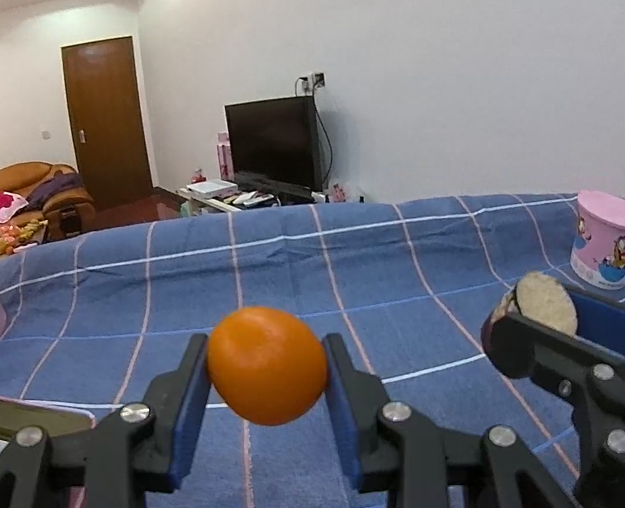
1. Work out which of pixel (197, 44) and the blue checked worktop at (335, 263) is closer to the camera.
That would be the blue checked worktop at (335, 263).
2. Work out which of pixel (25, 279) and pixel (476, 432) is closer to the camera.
That would be pixel (476, 432).
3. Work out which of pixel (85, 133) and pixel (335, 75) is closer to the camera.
That would be pixel (335, 75).
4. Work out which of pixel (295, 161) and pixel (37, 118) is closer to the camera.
That would be pixel (295, 161).
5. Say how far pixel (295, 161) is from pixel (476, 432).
Just about 1.62 m.
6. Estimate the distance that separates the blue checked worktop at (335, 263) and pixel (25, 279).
It's about 0.36 m.
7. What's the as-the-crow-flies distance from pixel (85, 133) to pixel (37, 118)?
About 0.64 m apart.
